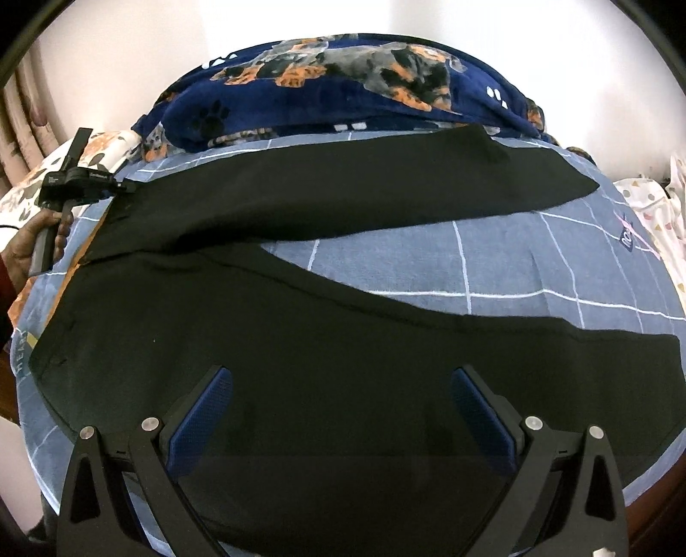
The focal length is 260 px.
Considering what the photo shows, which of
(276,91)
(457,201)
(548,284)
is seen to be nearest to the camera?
(548,284)

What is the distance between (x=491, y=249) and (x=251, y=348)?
214 millimetres

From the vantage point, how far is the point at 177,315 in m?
0.175

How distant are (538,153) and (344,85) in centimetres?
34.5

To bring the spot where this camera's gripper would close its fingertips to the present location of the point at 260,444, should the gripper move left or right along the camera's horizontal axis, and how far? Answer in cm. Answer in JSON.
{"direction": "left", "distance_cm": 4.9}

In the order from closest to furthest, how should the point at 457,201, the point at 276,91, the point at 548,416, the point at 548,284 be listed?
the point at 548,416 < the point at 548,284 < the point at 457,201 < the point at 276,91

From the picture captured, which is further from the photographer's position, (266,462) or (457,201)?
(457,201)

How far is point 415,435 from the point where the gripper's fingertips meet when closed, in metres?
0.062

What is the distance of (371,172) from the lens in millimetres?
267

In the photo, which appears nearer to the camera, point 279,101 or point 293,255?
point 293,255

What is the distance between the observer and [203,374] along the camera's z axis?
0.152 metres

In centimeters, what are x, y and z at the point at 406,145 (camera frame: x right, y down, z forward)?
(8.3, -18.8, 29.5)

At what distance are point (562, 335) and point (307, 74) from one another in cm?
45.7

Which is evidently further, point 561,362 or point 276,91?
point 276,91

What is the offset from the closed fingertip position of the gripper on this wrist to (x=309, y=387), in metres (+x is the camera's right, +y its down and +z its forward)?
(-0.021, 0.022, 0.022)

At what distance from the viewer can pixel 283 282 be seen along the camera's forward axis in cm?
18.5

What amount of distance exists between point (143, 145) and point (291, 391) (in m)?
0.605

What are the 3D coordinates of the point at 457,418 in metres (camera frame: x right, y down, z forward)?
(0.069, 0.076, 0.134)

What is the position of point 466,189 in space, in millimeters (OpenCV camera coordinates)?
(136, -111, 250)

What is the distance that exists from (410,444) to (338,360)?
69mm

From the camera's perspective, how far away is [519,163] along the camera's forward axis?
0.284m

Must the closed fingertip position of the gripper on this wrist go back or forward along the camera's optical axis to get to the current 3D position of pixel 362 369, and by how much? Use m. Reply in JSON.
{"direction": "forward", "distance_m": 0.027}

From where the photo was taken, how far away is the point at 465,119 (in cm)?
33.1

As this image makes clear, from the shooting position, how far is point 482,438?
75 millimetres

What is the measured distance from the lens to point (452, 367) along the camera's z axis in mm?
154

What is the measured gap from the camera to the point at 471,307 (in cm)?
18.0
